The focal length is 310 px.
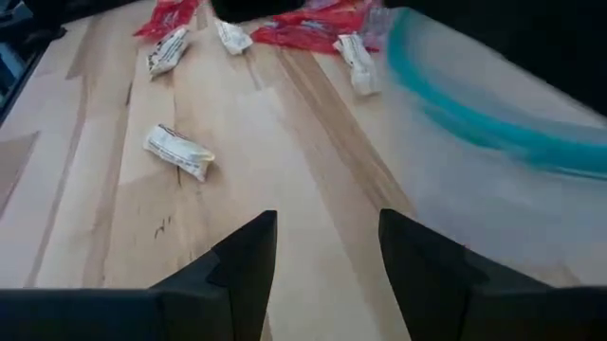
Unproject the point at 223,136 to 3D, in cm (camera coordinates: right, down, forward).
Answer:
(-5.9, -2.6, 23.5)

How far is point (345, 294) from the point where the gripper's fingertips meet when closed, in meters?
0.053

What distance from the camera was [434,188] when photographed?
17.1cm

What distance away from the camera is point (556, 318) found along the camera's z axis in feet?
0.137

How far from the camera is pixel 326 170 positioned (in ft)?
0.638

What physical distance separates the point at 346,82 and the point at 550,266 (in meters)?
0.177

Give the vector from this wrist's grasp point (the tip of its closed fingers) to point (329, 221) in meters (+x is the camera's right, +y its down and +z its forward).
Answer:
(0.005, 0.009, 0.062)

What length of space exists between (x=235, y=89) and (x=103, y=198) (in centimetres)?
13.5

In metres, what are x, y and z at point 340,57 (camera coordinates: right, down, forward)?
(0.035, -0.101, 0.274)

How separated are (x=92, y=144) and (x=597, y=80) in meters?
0.311

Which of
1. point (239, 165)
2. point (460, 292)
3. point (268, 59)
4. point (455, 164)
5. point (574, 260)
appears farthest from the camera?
point (268, 59)

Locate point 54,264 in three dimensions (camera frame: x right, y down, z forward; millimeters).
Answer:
(-151, 57, 187)

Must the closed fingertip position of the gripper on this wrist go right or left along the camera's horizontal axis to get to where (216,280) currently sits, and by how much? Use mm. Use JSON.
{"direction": "left", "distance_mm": 27}

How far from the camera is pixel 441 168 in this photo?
0.585ft

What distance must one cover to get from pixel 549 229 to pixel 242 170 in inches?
6.76

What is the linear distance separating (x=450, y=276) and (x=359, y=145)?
0.469 ft

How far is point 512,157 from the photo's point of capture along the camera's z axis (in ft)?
0.570

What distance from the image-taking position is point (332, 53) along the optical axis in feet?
0.917

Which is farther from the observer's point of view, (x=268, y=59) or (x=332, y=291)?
(x=268, y=59)

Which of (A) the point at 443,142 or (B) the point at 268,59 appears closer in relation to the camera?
(A) the point at 443,142

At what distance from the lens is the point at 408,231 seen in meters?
0.086

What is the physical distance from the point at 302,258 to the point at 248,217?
43 millimetres

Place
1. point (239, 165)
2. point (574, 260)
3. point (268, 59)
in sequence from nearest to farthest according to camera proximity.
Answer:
point (574, 260) → point (239, 165) → point (268, 59)

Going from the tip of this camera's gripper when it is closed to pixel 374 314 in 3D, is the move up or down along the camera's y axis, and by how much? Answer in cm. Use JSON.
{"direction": "down", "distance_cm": 4.5}

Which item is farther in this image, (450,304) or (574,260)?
(574,260)

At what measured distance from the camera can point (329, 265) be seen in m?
0.154

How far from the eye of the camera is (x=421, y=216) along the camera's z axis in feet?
0.530
